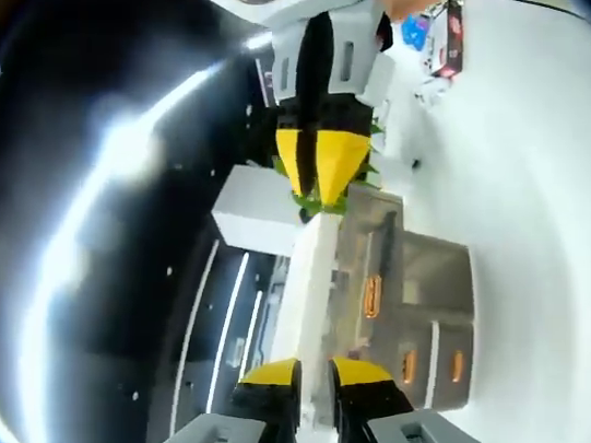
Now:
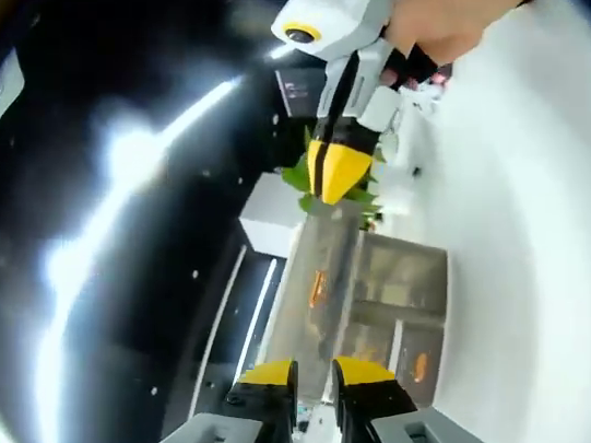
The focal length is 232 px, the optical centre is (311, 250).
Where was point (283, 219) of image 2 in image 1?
[257, 212]
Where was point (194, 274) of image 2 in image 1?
[169, 270]
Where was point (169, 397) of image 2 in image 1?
[151, 398]
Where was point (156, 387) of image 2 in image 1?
[137, 391]
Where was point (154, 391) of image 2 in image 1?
[135, 395]
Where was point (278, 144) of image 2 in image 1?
[250, 136]
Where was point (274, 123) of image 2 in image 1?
[248, 114]
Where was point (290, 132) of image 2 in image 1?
[263, 124]
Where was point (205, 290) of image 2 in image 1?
[180, 287]
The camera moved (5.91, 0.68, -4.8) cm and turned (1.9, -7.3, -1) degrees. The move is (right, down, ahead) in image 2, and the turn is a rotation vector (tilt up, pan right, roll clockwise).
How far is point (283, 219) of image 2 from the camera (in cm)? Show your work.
Match in image 1: (257, 212)
Lens distortion: small
Corrected for the turn = (257, 212) rotated by (-1.9, 7.3, 1) degrees = (288, 220)
Disparity in x = 288 − 283 = 5 px, too small to triangulate
Estimated depth ≈ 327.5 cm
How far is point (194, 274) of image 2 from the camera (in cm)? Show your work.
Match in image 1: (169, 270)
Lens distortion: too large to triangulate
Estimated depth ≈ 279.6 cm
